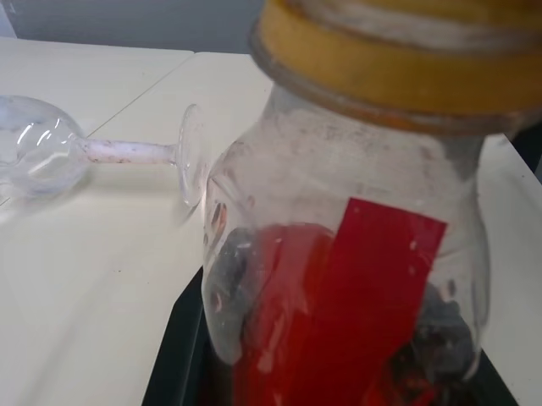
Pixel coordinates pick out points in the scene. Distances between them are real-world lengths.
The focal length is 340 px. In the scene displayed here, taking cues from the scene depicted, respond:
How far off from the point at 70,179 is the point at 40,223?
0.04 meters

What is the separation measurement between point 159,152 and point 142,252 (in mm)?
63

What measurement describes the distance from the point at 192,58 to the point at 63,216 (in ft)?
1.19

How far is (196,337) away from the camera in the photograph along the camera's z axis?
0.206ft

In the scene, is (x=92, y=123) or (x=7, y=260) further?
(x=92, y=123)

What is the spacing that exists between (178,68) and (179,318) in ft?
1.55

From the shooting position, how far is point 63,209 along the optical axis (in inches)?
9.19

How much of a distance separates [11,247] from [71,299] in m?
0.07

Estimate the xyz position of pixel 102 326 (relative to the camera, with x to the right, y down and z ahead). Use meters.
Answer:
(-0.085, 0.061, 0.165)

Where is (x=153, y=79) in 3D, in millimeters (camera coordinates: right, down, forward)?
(-157, -165, 437)

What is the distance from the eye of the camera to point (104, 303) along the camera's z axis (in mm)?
174

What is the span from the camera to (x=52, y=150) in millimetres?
216

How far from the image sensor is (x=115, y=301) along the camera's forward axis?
0.17 m

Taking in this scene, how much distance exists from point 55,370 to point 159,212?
0.348 feet

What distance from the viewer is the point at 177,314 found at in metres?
0.07

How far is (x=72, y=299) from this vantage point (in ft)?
0.58

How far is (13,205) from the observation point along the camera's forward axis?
0.24 metres

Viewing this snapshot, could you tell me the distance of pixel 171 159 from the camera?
0.21 m

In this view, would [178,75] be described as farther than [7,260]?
Yes

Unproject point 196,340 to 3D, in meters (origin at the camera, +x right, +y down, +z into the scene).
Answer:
(-0.014, 0.026, 0.062)
